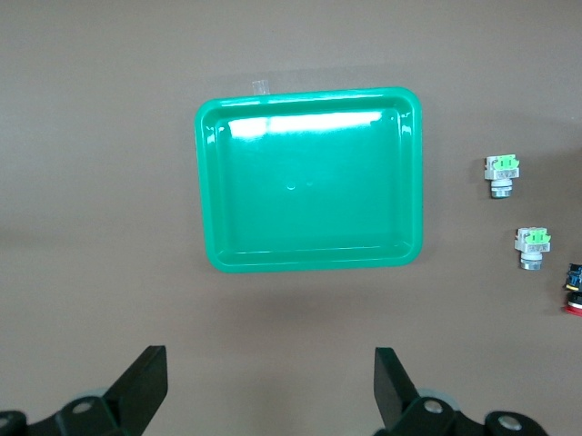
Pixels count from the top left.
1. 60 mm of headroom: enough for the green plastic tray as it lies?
yes
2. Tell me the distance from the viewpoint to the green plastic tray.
551 mm
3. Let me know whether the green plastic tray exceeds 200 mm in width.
yes
